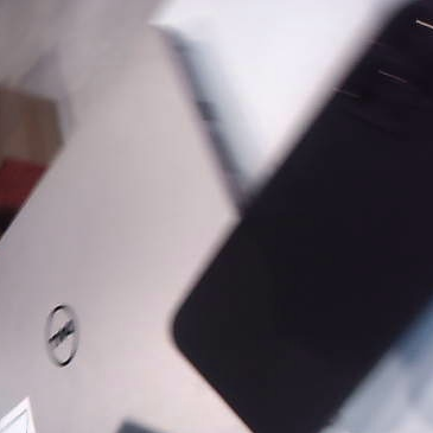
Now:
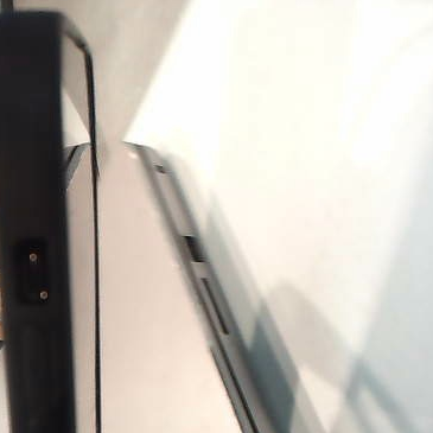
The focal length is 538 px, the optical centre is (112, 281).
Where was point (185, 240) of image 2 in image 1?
[198, 105]
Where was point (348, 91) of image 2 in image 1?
out of view
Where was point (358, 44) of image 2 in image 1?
out of view
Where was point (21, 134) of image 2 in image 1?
moved
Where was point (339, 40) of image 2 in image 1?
out of view
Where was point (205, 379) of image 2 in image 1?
[219, 204]
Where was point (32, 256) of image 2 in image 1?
moved
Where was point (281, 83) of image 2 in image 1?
out of view
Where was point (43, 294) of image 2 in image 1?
moved
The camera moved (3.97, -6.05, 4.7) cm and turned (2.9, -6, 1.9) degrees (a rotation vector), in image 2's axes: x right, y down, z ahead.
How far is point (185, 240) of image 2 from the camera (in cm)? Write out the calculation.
In image 1: (198, 105)
Lens distortion: small
Without the rotation = (198, 105) rotated by (-2.9, 6, -1.9) degrees = (250, 128)
Disparity in y = 128 − 240 = -112 px
Pixels from centre = 128 − 281 = -153 px
Depth = (focal length × move down − pixels from centre × move ahead) / disparity = (538 × (-6.05) − (-153) × 4.7) / (-112) = (-3254.9 − (-719.1)) / (-112) = -2535.8 / (-112) = 22.6 cm
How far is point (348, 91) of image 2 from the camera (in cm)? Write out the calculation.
In image 1: out of view, so can't triangulate
Depth by eye ≈ 16.7 cm
